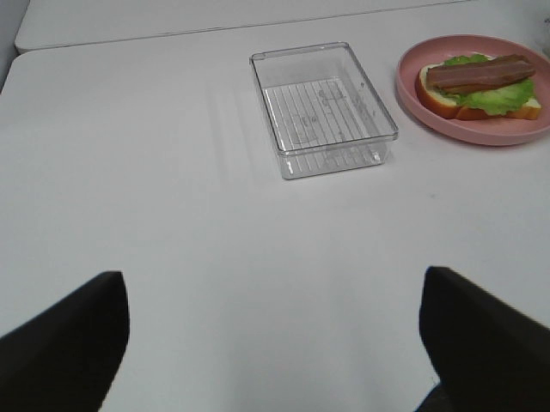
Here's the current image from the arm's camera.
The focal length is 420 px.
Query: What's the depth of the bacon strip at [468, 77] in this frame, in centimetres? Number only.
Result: 52.1
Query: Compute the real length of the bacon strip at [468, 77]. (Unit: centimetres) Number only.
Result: 12.9
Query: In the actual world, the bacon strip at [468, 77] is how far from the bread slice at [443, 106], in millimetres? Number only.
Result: 46
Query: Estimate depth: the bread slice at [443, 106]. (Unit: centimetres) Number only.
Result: 52.2
